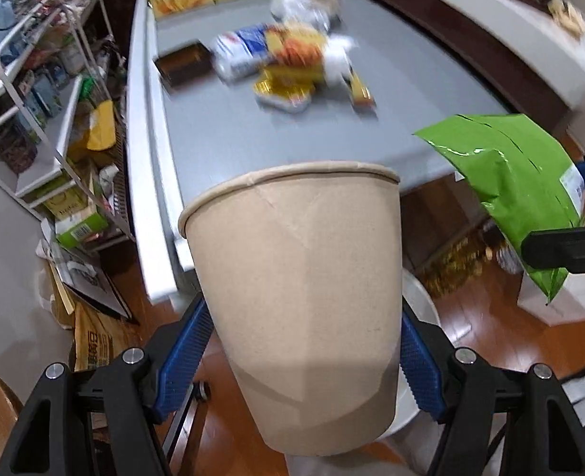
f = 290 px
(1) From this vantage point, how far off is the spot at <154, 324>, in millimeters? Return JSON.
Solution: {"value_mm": 835}
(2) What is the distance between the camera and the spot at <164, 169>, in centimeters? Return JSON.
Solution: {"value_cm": 20.3}
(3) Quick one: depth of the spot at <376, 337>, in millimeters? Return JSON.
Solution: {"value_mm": 80}
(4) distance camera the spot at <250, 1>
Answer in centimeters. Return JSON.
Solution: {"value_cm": 35.0}
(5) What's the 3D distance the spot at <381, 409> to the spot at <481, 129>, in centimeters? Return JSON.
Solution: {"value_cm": 14.0}
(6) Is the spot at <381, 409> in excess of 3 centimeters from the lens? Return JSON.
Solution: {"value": true}
